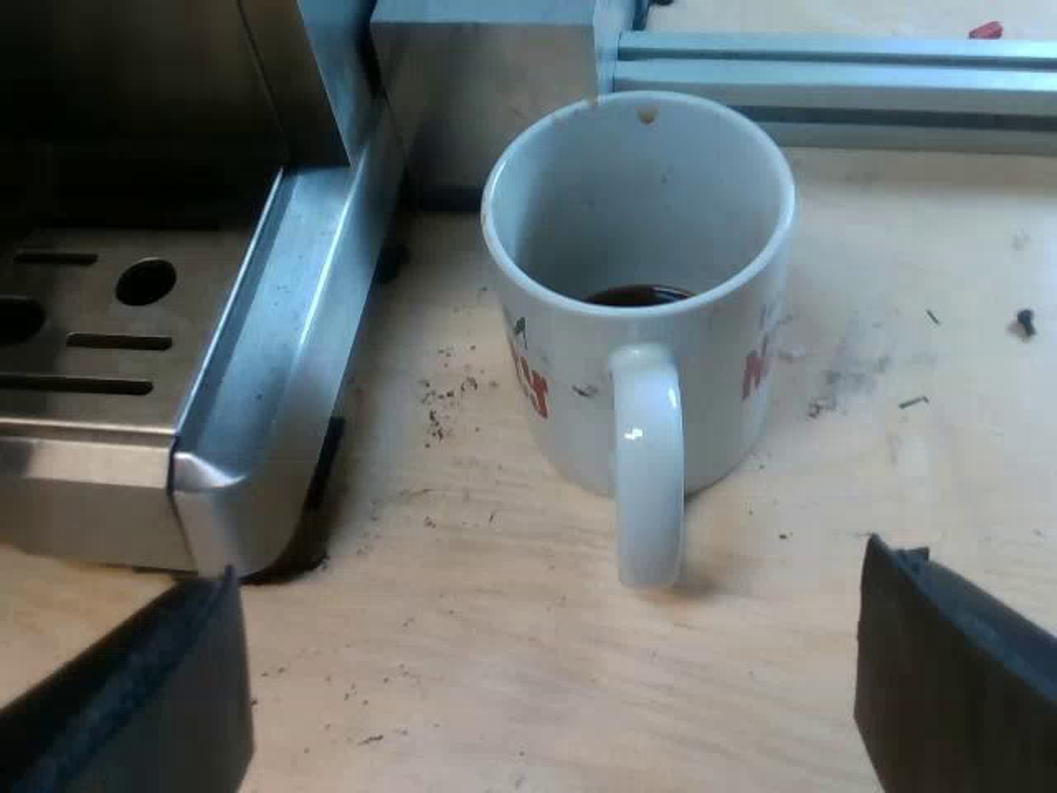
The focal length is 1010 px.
Operator: How wide is the white mug, so I know how far to open the claw? Reply in plain English.
Robot: Looks like 7.7 centimetres.
Operator: How broad is the handle? Reply in plain English.
Robot: Looks like 1.7 centimetres.
Operator: What would the handle measure tip to tip? Reply in plain English.
Robot: 6.5 centimetres end to end.
Operator: Actual length of the white mug, please. Reply in plain English.
Robot: close to 12.1 centimetres
Operator: I need to know which is nearer the camera, the handle or the white mug. Reply in plain English.
Robot: The handle, it seems.
